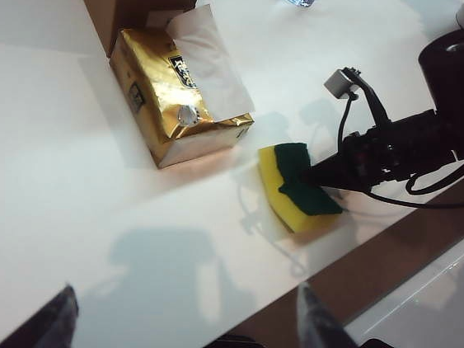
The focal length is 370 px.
Suppose a fan blew on the sponge from the side that faces the centre of the picture. Which way would it get pushed, right or left?
[A] left [B] right
-> B
Held up as a printed transparency and seen from its printed side, which side of the sponge would the tissue pack be on, right or left?
[A] left [B] right
-> A
